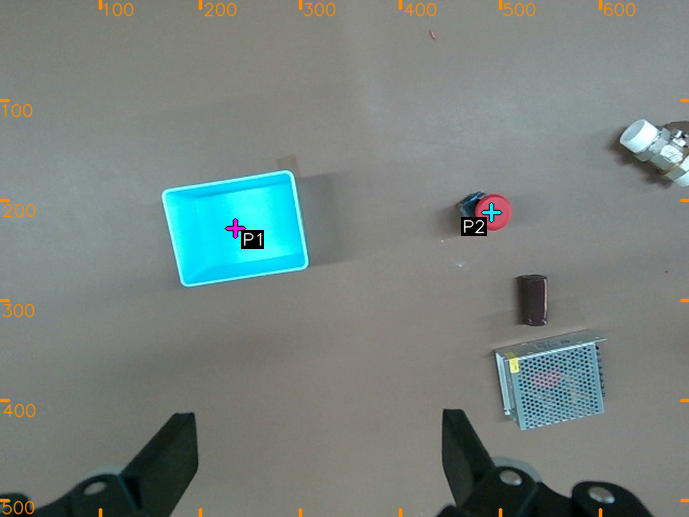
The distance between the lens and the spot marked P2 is 442 mm.
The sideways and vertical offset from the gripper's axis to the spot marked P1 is 131 mm to the left and 73 mm up.
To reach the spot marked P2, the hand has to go right.
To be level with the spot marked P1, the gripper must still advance 364 mm.
